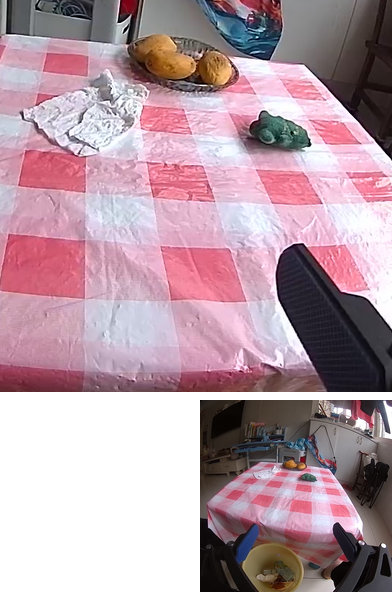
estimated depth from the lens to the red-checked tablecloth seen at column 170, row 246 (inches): 13.2
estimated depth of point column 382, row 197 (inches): 17.8
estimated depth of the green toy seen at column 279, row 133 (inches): 18.5
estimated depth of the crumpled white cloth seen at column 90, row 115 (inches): 17.5
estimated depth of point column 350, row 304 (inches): 3.7
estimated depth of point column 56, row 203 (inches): 13.2
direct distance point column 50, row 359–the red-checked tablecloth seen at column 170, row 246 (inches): 5.2
